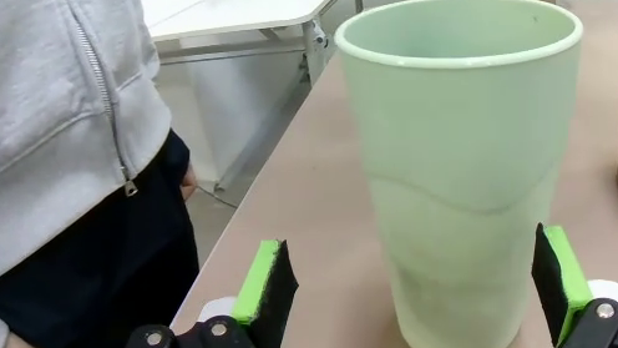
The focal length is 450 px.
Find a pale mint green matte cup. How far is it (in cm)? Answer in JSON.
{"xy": [461, 81], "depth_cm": 11.7}
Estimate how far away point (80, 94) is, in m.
0.30
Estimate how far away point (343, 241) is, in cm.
29.0
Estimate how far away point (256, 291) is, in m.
0.11
